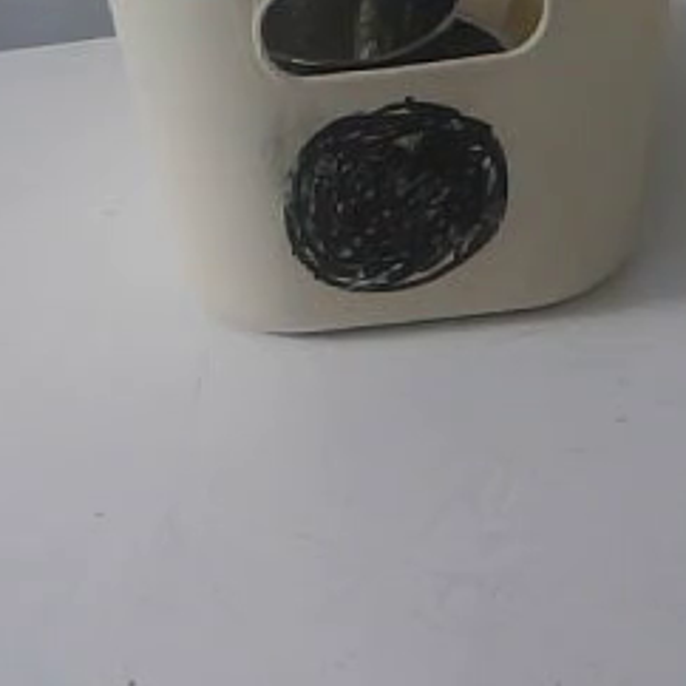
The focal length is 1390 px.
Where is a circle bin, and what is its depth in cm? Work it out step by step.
Pixel: (435, 188)
Endpoints: (131, 82), (656, 82)
Apparent size = 656 - 131 = 525 px
Physical size ≈ 14.3 cm
Depth = focal length × physical size / apparent size = 1390 × 14.3 / 525 = 37.9 cm
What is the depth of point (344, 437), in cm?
39.7
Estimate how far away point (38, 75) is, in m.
0.664
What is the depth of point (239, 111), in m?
0.367
